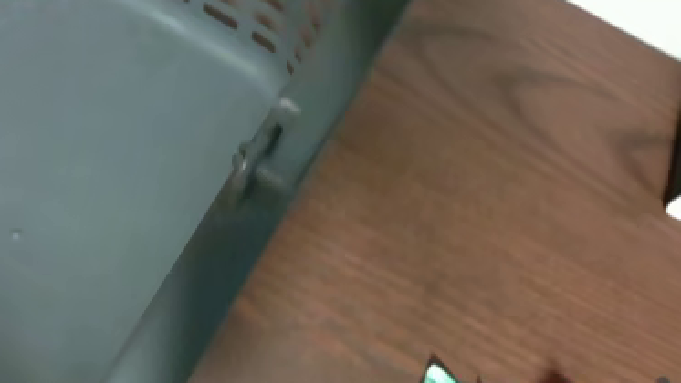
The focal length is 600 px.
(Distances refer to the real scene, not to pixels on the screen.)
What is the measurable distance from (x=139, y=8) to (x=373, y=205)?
0.21m

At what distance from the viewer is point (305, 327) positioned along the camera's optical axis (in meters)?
0.41

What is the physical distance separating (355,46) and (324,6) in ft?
0.60

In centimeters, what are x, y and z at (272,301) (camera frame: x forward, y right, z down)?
(41.5, -4.6, 7.7)

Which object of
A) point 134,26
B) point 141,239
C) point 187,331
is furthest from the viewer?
point 134,26

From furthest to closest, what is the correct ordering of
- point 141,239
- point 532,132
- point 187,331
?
point 532,132
point 141,239
point 187,331

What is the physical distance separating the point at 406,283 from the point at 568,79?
22.6 cm

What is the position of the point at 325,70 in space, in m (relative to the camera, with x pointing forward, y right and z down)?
(0.164, -0.003, -0.032)

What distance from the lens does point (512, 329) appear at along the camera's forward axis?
1.410ft

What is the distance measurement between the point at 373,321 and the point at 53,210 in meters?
0.22

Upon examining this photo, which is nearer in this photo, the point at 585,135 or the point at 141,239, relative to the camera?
the point at 141,239

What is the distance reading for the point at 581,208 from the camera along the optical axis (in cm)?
46.1

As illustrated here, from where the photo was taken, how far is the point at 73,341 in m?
0.37

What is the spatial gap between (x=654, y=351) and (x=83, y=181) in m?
0.43

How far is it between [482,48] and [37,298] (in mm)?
368

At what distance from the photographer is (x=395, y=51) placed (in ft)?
1.56

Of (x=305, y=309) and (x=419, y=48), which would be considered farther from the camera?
(x=419, y=48)

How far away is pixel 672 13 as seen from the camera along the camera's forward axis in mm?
473

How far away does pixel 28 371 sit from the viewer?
1.203ft

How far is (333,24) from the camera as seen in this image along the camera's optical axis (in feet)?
0.55

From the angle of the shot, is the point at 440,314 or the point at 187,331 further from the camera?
the point at 440,314

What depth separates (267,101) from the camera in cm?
42.6

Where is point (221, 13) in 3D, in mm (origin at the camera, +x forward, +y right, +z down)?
(410, -76, -116)
